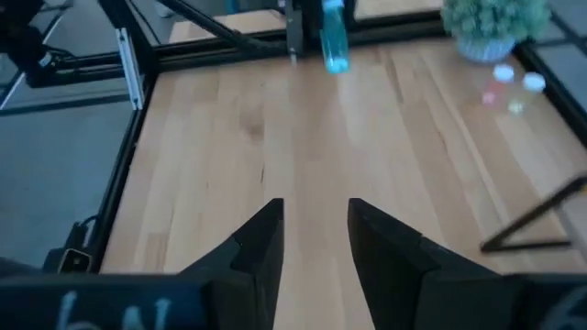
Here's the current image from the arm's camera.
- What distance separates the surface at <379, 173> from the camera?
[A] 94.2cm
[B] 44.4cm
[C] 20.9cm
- [B] 44.4cm
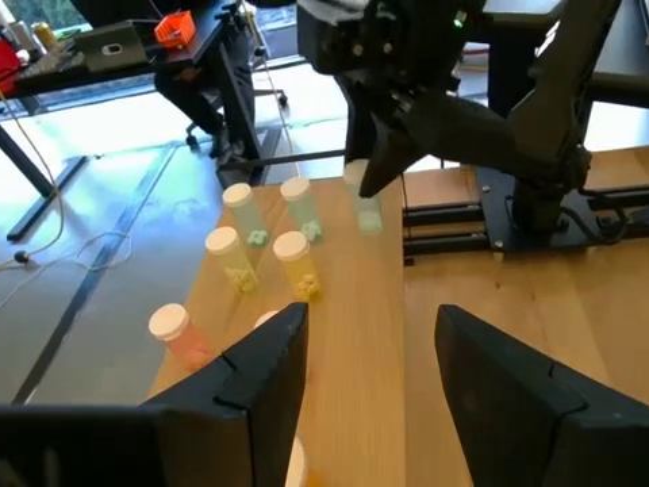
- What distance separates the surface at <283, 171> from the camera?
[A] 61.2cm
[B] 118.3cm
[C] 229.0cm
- [C] 229.0cm
